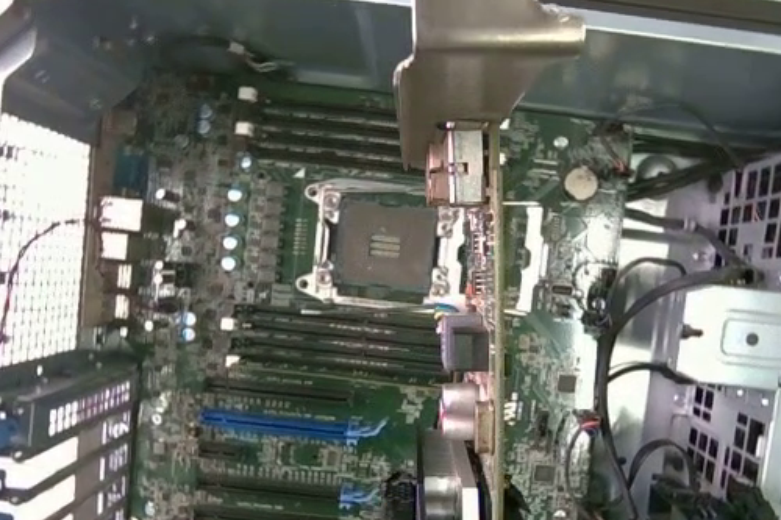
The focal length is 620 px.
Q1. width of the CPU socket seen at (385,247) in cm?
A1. The true width of the CPU socket seen at (385,247) is 8.5 cm.

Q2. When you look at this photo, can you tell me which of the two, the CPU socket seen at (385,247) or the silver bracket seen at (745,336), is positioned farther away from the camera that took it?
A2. Looking at the CPU socket seen at (385,247) and the silver bracket seen at (745,336), the one further back is the CPU socket.

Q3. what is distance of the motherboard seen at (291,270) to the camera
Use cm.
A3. The z-distance from the camera to the motherboard seen at (291,270) is 37.3 cm.

